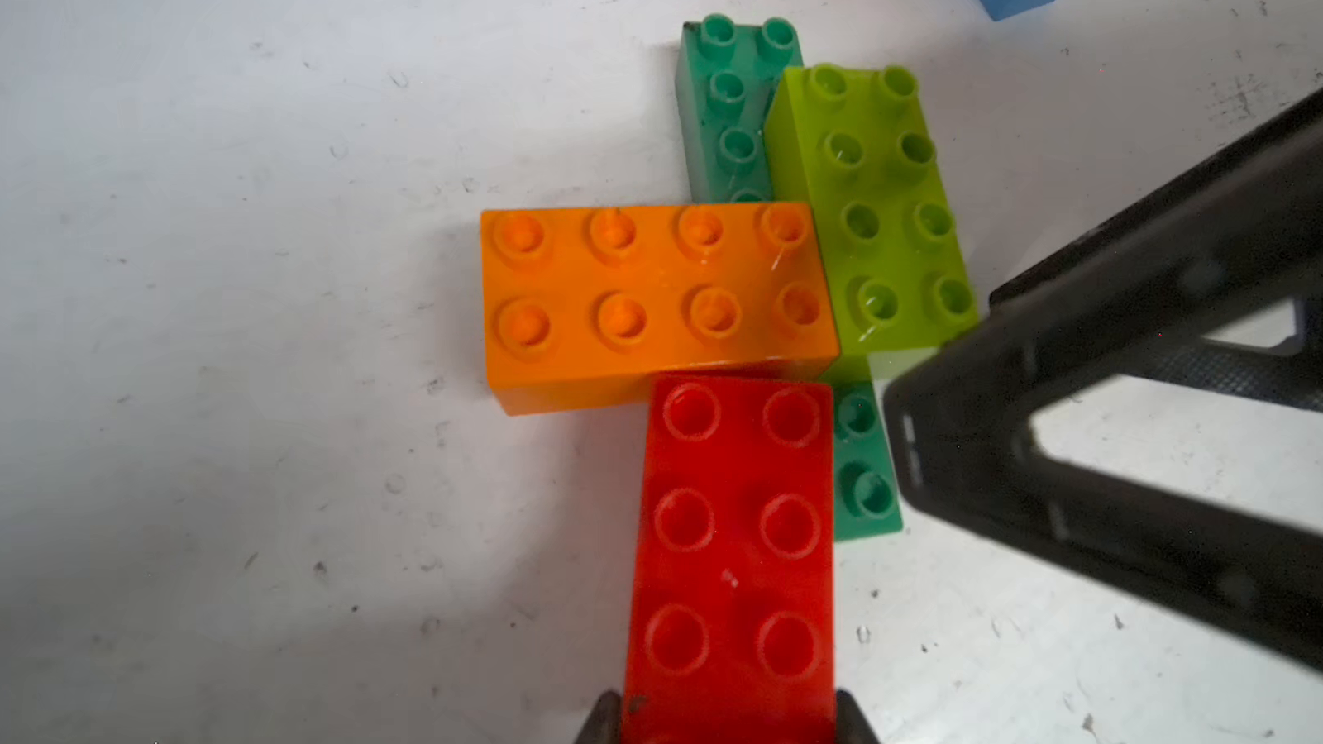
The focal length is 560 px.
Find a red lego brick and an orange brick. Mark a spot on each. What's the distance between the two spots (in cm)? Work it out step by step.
Red lego brick: at (728, 724), depth ≈ 8.0 cm
Orange brick: at (623, 297), depth ≈ 9.7 cm
Offset across the image ≈ 6.3 cm
Depth offset = 9.7 − 8.0 = 1.7 cm
Total distance = √(offset across the image² + depth offset²) = √(6.3² + 1.7²) = 6.5 cm
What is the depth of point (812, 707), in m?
0.081
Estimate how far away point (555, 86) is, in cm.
15.4
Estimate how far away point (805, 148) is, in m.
0.117
